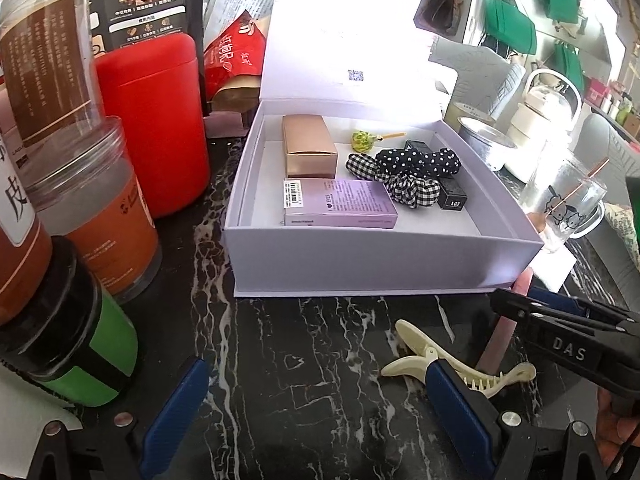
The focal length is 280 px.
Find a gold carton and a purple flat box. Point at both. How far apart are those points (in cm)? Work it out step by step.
Gold carton: at (309, 146), depth ≈ 22.9 cm
Purple flat box: at (338, 203), depth ≈ 21.5 cm
Gap in the image plane ≈ 6.2 cm
Depth gap = 22.9 - 21.5 = 1.4 cm
Distance = √(gap in the image plane² + depth gap²) = √(6.2² + 1.4²) = 6.4 cm
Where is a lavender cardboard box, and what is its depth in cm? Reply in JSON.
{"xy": [361, 263], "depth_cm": 16.4}
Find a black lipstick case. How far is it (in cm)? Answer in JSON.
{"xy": [450, 194], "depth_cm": 24.1}
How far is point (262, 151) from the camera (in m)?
0.285
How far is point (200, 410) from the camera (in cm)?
13.5
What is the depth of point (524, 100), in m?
0.272
